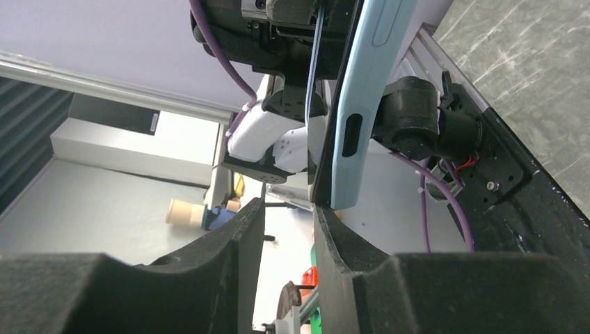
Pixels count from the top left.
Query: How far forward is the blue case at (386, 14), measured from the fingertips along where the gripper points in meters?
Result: About 0.024 m along the axis.
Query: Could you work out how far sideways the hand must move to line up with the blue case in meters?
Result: 0.035 m to the right, roughly.
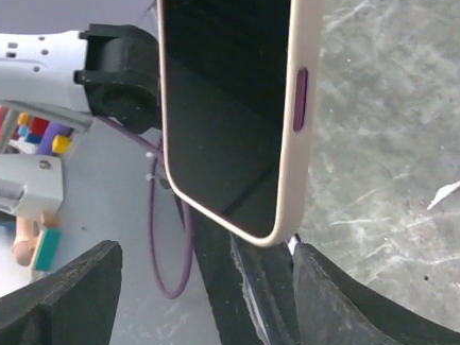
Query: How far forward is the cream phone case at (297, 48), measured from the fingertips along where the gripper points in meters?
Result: About 0.031 m along the axis.
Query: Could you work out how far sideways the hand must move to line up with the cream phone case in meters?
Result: 0.026 m to the right, roughly.
